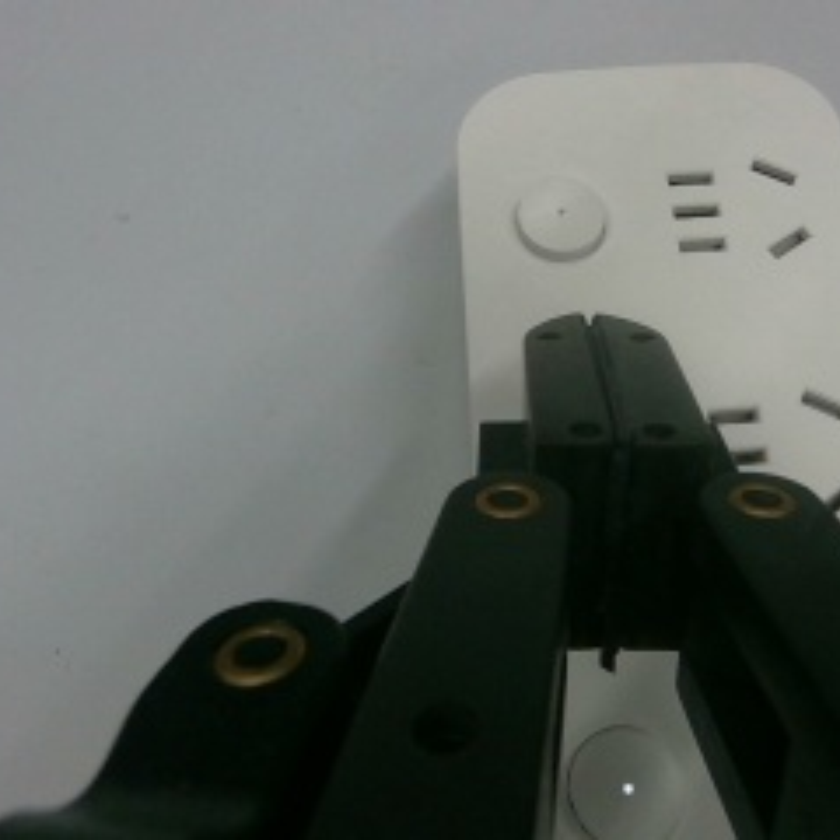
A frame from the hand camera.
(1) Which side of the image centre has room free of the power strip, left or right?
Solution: left
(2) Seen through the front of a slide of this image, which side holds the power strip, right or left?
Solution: right
